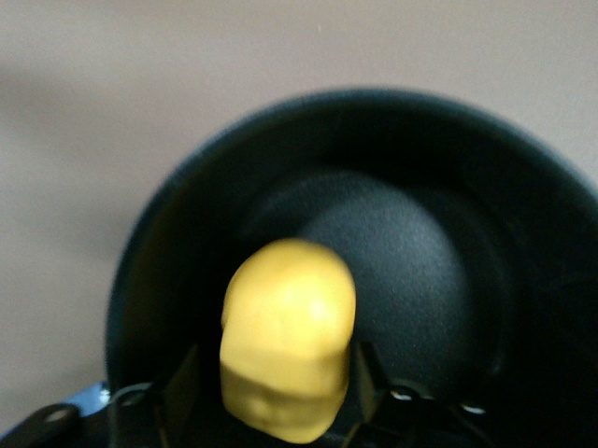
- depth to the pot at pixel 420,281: 187 mm
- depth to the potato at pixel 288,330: 141 mm
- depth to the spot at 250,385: 145 mm
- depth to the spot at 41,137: 230 mm
